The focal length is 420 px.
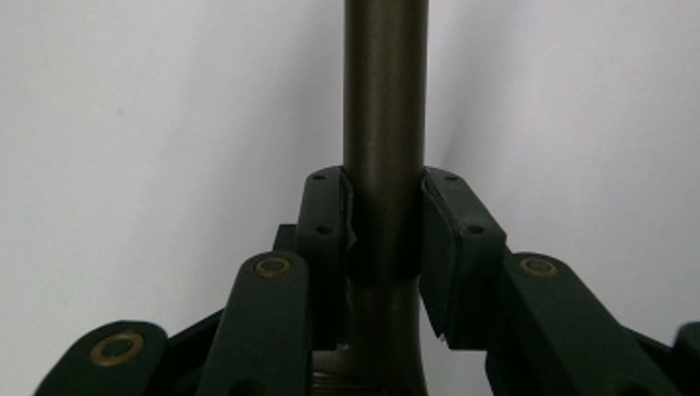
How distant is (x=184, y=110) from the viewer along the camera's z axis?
16.5cm

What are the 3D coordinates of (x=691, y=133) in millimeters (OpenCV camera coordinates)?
(116, -22, 142)

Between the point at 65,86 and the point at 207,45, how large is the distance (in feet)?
0.205

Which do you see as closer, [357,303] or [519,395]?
[519,395]

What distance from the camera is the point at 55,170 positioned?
17.3 cm

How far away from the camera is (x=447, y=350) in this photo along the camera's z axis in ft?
0.505

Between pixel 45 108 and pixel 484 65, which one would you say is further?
pixel 45 108

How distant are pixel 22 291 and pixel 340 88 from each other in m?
0.157

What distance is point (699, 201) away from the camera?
5.58 inches

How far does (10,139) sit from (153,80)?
68mm

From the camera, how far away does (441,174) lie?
0.094 meters

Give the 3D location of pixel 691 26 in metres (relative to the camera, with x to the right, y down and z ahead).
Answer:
(0.114, -0.058, 0.141)

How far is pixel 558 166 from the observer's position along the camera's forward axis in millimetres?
147

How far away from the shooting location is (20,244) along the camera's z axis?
0.176m

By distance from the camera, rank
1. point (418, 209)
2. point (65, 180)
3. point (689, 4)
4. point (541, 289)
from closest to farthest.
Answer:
point (541, 289) → point (418, 209) → point (689, 4) → point (65, 180)

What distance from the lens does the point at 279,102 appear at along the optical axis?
160mm

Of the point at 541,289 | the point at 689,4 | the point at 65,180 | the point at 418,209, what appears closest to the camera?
the point at 541,289

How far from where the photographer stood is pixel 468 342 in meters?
0.078

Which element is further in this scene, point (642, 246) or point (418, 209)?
point (642, 246)

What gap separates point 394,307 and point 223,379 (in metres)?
0.047

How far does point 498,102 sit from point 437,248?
3.48 inches

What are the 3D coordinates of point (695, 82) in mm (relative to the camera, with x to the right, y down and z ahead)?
(116, -39, 141)

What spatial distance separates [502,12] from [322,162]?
83mm
